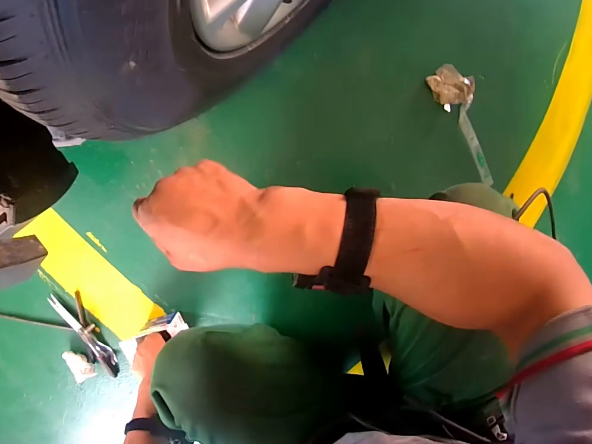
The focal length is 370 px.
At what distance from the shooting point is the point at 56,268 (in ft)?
2.012

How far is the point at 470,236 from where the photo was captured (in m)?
0.221

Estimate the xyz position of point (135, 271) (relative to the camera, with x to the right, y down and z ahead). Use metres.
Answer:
(-0.294, 0.099, 0.635)

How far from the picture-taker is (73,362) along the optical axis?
0.620 meters

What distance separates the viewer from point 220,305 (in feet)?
2.148

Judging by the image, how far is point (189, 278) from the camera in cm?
65.0

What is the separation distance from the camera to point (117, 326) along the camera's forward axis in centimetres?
65.0

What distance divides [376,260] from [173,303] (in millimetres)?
517

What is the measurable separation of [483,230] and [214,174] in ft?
0.687

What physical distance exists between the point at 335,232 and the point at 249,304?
44.6cm

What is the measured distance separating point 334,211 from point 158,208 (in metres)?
0.131

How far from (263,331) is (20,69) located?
34.1cm

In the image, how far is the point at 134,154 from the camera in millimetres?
591

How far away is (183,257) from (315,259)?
0.334 feet

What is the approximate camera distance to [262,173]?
0.604m

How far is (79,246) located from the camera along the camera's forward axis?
0.610m

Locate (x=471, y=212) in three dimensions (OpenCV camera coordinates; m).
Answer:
(0.123, -0.001, 0.232)

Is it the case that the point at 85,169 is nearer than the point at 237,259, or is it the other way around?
the point at 237,259

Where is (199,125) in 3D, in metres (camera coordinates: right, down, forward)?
(-0.160, -0.161, 0.582)
